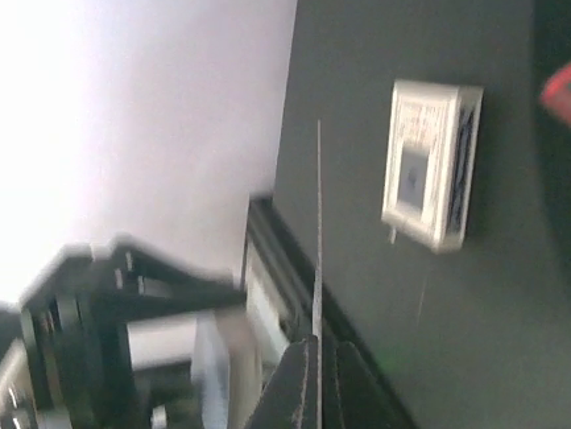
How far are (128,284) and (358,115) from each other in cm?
24.4

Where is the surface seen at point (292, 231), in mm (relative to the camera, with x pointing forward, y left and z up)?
(581, -8, -19)

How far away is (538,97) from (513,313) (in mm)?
114

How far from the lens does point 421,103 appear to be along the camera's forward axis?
0.306 m

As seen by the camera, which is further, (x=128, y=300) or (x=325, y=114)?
(x=325, y=114)

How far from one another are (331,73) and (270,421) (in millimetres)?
426

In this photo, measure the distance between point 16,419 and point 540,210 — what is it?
0.824 ft

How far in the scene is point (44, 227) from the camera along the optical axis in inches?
25.27

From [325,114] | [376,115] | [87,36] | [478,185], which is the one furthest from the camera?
[87,36]

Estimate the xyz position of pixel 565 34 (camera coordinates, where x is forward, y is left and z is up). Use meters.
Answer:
(0.226, -0.128, 0.082)

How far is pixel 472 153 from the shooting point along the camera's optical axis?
0.291m

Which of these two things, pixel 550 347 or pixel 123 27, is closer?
pixel 550 347

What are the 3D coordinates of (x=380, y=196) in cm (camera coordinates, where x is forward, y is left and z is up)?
(39.6, -7.3, 1.4)

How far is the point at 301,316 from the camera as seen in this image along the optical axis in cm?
55.7

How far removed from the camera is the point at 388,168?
1.136 feet

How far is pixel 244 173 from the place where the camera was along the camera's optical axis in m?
0.689

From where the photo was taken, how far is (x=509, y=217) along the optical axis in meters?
0.271

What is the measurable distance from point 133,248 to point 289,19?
400mm

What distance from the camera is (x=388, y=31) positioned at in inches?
14.45

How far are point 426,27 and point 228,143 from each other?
1.222ft

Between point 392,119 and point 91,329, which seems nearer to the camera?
point 91,329

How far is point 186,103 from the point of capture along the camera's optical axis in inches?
24.08

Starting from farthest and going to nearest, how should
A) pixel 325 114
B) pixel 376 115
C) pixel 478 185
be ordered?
pixel 325 114, pixel 376 115, pixel 478 185
